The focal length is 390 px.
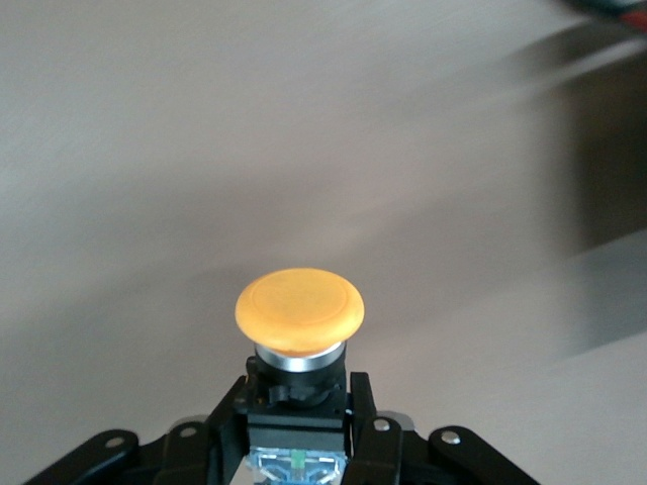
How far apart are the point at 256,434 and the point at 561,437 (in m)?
0.251

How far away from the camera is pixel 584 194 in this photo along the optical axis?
0.689 feet

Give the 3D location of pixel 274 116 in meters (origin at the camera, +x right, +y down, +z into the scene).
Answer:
(-0.024, -0.060, 0.179)

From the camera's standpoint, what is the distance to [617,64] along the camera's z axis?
0.187 metres

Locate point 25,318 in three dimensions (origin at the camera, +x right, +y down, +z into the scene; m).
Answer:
(-0.154, 0.037, 0.199)

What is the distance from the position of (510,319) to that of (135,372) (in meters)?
0.218

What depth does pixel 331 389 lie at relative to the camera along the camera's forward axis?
12.7 cm

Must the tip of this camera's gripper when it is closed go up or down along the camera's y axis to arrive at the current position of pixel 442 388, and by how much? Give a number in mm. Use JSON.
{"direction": "down", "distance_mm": 27}

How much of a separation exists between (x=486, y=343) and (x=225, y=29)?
218 millimetres

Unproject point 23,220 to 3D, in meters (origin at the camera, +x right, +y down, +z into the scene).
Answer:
(-0.142, -0.012, 0.183)

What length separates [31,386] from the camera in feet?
0.698

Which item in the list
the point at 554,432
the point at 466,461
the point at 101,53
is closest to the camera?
the point at 466,461

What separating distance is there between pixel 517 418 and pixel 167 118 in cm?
27.9

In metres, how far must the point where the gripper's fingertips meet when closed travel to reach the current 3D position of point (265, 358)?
0.053

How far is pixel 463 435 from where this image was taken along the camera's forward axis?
0.353 ft

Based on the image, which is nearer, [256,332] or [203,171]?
[256,332]

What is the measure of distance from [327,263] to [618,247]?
0.555ft

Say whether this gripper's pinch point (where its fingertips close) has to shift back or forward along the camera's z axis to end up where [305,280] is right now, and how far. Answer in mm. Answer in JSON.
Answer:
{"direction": "back", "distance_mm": 35}

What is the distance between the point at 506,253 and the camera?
0.217 metres

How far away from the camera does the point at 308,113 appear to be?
0.180 metres

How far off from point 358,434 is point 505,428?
19.6 centimetres

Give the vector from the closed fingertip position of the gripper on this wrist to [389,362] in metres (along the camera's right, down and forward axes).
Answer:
(0.048, 0.007, 0.070)

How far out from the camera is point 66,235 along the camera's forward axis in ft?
0.614

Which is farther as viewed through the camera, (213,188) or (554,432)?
(554,432)

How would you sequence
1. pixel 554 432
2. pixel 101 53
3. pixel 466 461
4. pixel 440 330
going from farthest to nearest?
pixel 554 432, pixel 440 330, pixel 101 53, pixel 466 461

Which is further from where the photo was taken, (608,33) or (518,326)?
(518,326)

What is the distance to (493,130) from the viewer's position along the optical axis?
193mm
